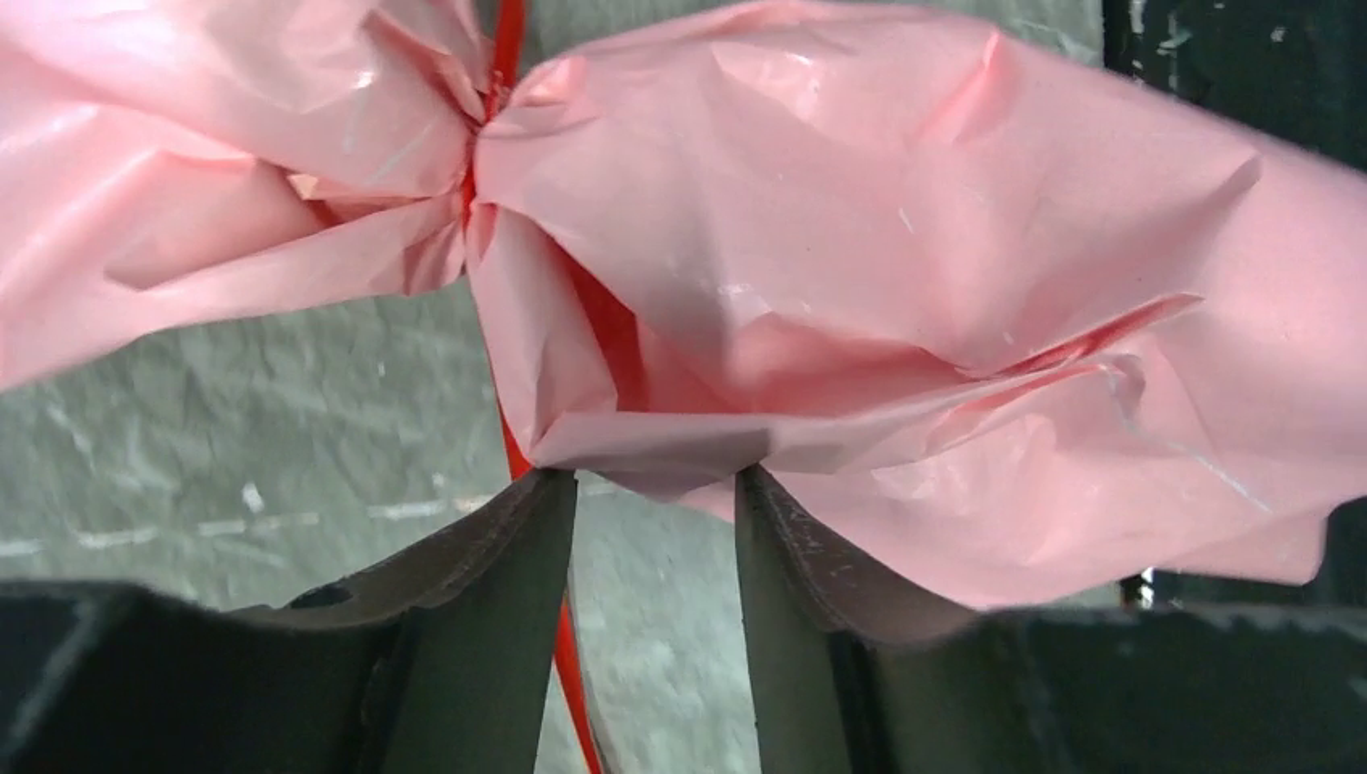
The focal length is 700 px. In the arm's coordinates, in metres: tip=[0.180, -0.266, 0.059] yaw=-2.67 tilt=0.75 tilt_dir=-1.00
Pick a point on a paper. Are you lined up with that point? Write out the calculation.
Paper: at (871, 257)
Where the gripper would land, going straight down: (653, 472)
Offset right in the picture ≈ 0.044 m
Offset up in the picture ≈ 0.046 m
Picture right, in the arm's axes = (cos(yaw), sin(yaw)) = (cos(-2.67), sin(-2.67)) = (-0.891, -0.454)
Picture up, in the arm's axes = (-sin(yaw), cos(yaw)) = (0.454, -0.891)
Move = offset right * picture right + offset up * picture up = 0.044 * (-0.891, -0.454) + 0.046 * (0.454, -0.891) = (-0.018, -0.061) m
New position = tip + move = (0.180, -0.266) + (-0.018, -0.061) = (0.162, -0.327) m
Length of the move = sqrt((-0.018)^2 + (-0.061)^2) = 0.064 m
Lined up (within 0.02 m)? 0.064 >= 0.02, so no
